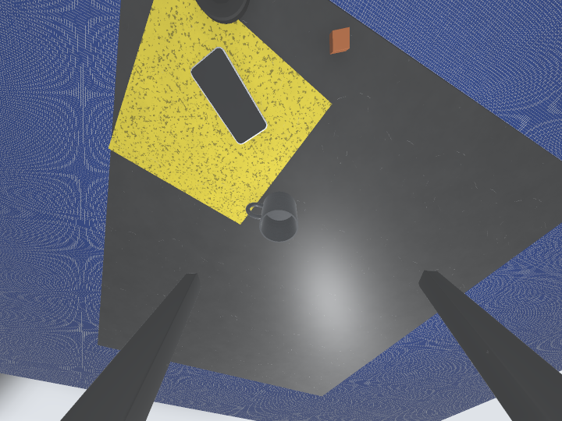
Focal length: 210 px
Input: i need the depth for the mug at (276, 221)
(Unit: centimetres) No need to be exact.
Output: I'd say 53 cm.
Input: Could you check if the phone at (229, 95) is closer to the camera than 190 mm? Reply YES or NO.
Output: NO
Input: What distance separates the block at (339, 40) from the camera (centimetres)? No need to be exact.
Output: The block at (339, 40) sits about 33 cm away.
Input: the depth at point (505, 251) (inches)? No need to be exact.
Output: It's about 23 in away.
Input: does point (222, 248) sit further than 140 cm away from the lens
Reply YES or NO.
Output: NO
